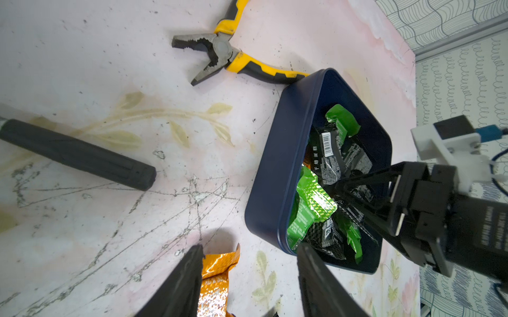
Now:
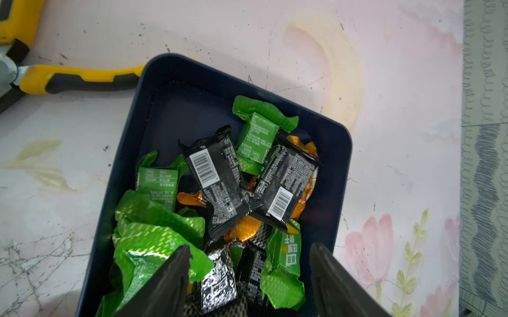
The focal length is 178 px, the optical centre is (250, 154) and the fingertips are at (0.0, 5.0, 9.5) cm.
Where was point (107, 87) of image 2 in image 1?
[265, 79]
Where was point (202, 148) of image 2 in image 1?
[326, 131]
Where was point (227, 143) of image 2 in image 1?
[338, 132]
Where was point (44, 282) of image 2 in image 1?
[206, 215]
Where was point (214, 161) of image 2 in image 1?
[332, 142]
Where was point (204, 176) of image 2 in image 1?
[326, 149]
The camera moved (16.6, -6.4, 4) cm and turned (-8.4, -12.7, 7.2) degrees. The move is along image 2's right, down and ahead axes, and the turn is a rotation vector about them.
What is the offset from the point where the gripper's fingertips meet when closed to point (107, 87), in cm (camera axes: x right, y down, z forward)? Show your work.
Same point in image 1: (265, 79)
Lens distortion: small
Without the rotation = (265, 79) rotated by (8.4, 12.7, -7.2) degrees = (296, 38)
Parallax in x = 296 − 107 = 189 px
Pixels from centre = 296 − 250 = 46 px
Depth = (focal length × move right − pixels from centre × move ahead) ÷ parallax = (178 × 16.6 − 46 × 4) ÷ 189 = (2954.8 − 184) ÷ 189 = 2770.8 ÷ 189 = 14.7 cm
Right of the camera ≈ -11.8 cm
Down from the camera ≈ -5.1 cm
From the fingertips = (right, down, depth) − fingertips = (-11.8, -5.1, 14.7) − (0.0, 5.0, 9.5) = (-11.8, -10.1, 5.2) cm
If I closed now, would that point be between the fingertips? no
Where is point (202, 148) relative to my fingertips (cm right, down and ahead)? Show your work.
Same point in image 1: (326, 131)
Lens distortion: small
Without the rotation = (326, 131) rotated by (8.4, 12.7, -7.2) degrees = (376, 85)
Parallax in x = 376 − 202 = 174 px
Pixels from centre = 376 − 250 = 126 px
Depth = (focal length × move right − pixels from centre × move ahead) ÷ parallax = (178 × 16.6 − 126 × 4) ÷ 174 = (2954.8 − 504) ÷ 174 = 2450.8 ÷ 174 = 14.1 cm
Right of the camera = (x − centre x) × depth ÷ focal length = (202 − 250) × 14.1 ÷ 178 = -3.8 cm
Down from the camera = (y − centre y) × depth ÷ focal length = (148 − 154) × 14.1 ÷ 178 = -0.5 cm
From the fingertips = (right, down, depth) − fingertips = (-3.8, -0.5, 14.1) − (0.0, 5.0, 9.5) = (-3.8, -5.5, 4.6) cm
If I closed now, would that point be between the fingertips? no
